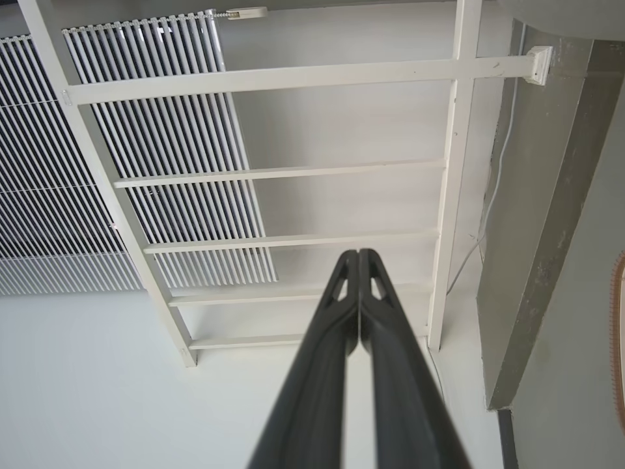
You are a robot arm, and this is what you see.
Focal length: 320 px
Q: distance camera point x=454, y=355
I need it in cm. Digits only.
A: 103.9
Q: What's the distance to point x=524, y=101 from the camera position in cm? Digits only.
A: 67.9
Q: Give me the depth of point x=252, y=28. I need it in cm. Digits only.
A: 84.6
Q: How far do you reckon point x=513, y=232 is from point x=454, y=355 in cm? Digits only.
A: 49.5
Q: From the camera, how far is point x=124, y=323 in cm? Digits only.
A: 124.8
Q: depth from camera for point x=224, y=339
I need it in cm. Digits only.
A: 113.1
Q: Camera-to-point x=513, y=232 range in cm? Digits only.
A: 77.7
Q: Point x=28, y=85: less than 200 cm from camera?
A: yes
